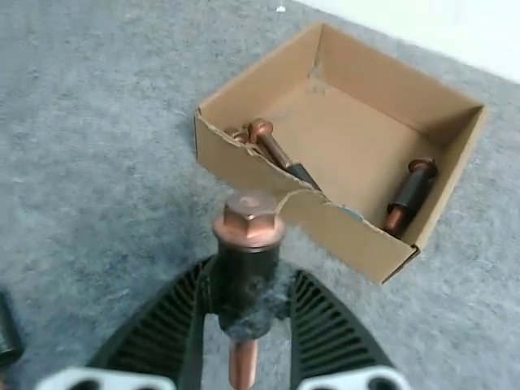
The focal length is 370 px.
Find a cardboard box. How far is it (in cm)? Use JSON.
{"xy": [353, 113], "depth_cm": 31.9}
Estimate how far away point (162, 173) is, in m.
0.254
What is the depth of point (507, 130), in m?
0.342
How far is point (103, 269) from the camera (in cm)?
20.9
